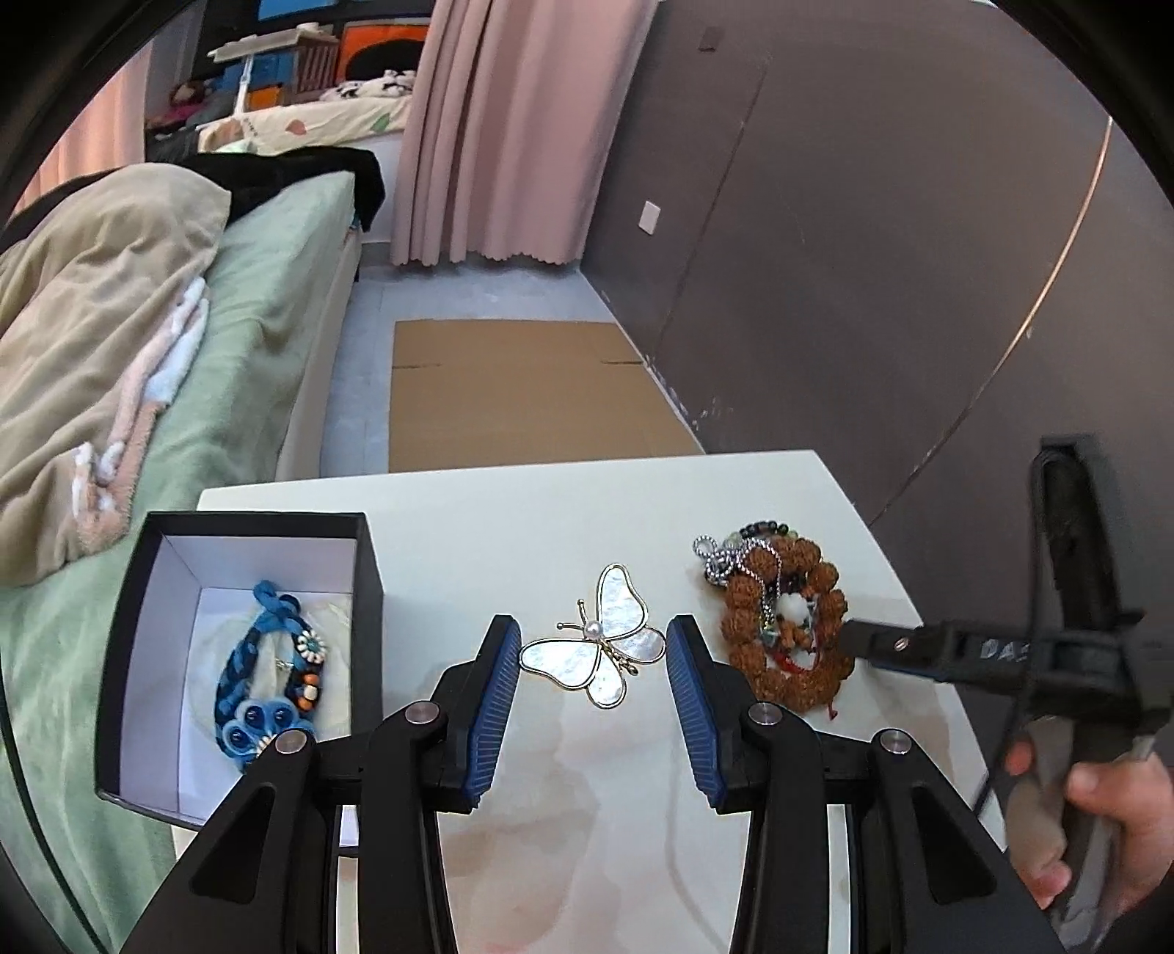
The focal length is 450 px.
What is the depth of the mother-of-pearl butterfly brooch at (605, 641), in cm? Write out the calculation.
Actual span: about 3.4 cm
Endpoints: (559, 686), (645, 604)
Apparent span = sqrt((645 - 559)^2 + (686 - 604)^2) = 119 px
Depth = focal length * actual span / apparent span = 450 * 3.4 / 119 = 12.9 cm
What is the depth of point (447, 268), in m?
1.396
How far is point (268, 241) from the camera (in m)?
0.436
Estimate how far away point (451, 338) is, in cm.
111.1
